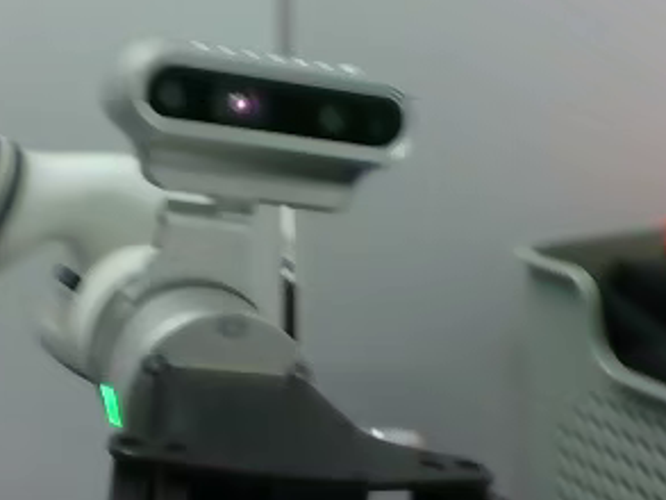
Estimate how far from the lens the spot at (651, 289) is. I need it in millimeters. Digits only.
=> 560
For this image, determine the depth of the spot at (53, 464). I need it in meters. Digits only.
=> 0.731
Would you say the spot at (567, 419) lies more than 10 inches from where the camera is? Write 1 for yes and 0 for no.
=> 1
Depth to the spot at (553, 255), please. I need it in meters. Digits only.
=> 0.605
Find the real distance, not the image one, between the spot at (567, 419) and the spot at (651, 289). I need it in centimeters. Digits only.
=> 6.7
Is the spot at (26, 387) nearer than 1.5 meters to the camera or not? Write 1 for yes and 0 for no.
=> 1
